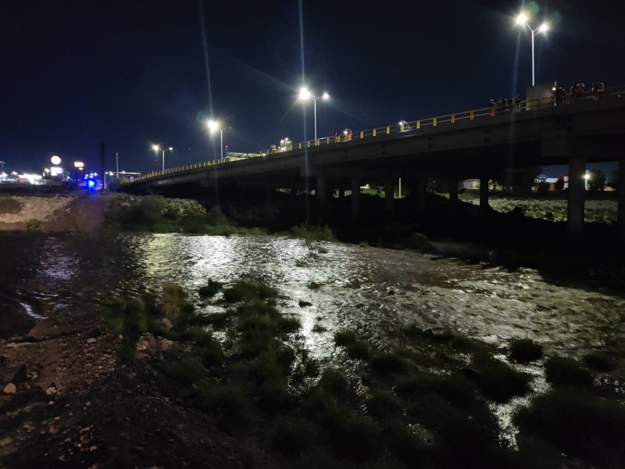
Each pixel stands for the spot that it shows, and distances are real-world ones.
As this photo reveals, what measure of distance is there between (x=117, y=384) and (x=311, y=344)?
4389 millimetres

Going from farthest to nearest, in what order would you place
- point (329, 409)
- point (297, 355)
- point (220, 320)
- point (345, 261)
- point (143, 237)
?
point (143, 237)
point (345, 261)
point (220, 320)
point (297, 355)
point (329, 409)

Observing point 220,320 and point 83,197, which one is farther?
point 83,197

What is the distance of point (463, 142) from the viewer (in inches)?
1313

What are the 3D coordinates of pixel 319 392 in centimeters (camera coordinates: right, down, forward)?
(13, 266, 715)

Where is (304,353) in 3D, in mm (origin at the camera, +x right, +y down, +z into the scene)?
(-173, 2508, 8906)

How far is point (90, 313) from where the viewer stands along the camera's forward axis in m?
10.2

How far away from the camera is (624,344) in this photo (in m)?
10.8

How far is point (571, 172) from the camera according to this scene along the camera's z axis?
95.3 feet

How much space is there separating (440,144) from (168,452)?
3413 centimetres

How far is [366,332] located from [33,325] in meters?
7.54

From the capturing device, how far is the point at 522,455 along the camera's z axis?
18.9 feet

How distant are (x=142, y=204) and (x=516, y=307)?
35.1m

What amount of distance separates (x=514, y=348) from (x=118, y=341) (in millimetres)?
8490

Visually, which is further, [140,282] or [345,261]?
[345,261]

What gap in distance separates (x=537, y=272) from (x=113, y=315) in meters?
20.1

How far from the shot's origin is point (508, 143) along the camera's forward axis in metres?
30.8

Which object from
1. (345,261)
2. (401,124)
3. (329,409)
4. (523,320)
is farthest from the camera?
(401,124)

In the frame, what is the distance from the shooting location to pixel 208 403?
6379mm

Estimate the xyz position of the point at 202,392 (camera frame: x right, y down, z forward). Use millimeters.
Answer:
(-1723, 2483, 6641)

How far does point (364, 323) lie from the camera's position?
1161cm

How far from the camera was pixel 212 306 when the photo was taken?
39.9 feet

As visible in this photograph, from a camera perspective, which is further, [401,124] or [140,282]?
[401,124]
